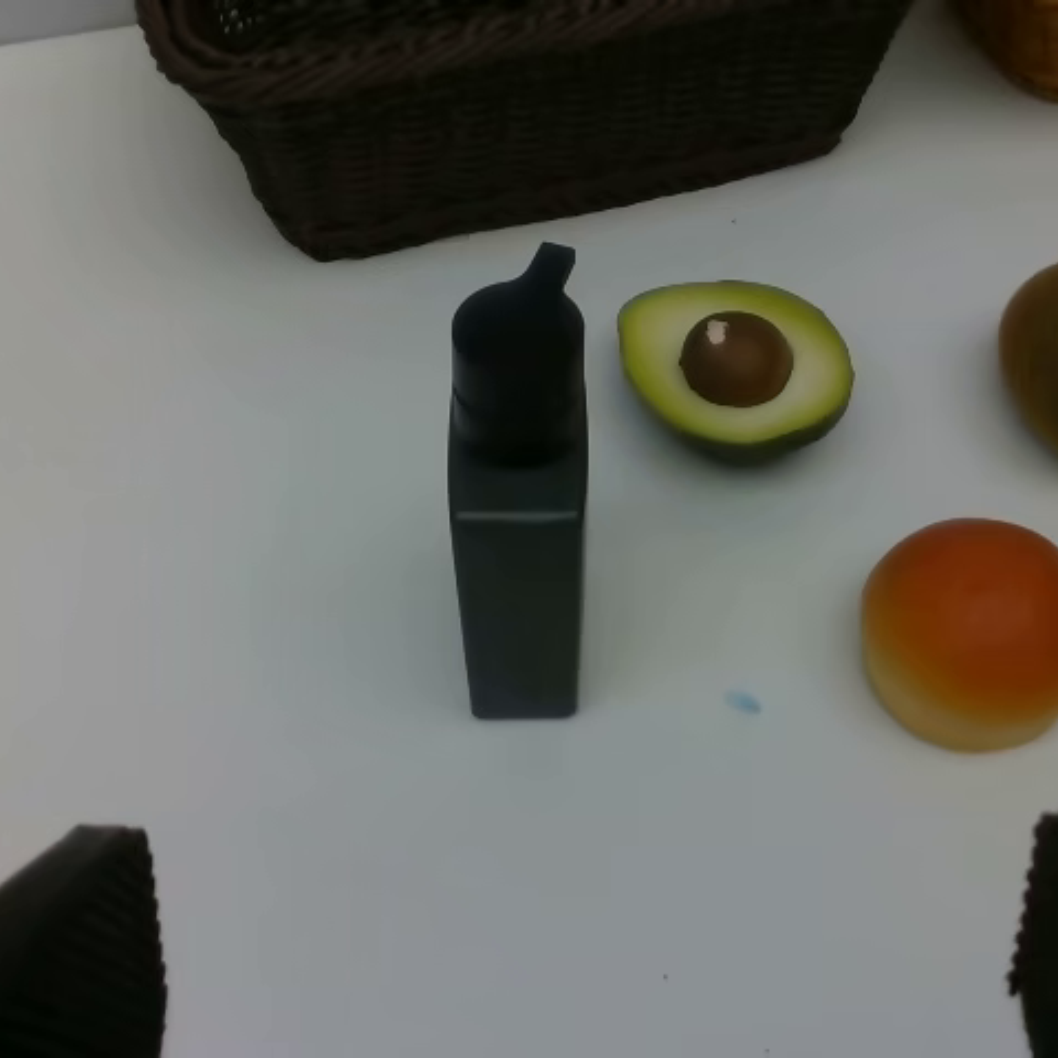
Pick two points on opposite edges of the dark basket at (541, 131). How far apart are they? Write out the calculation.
True size ≈ 26.2 cm
Edges: (219, 131), (843, 131)
Size in pixels = 843 − 219 = 624 px
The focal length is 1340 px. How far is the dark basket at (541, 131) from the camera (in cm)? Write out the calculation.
Depth = focal length × true size ÷ size in pixels = 1340 × 26.2 ÷ 624 = 56.3 cm
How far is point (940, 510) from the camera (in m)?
0.48
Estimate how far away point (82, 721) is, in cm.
42.7
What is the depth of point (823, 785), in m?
0.41
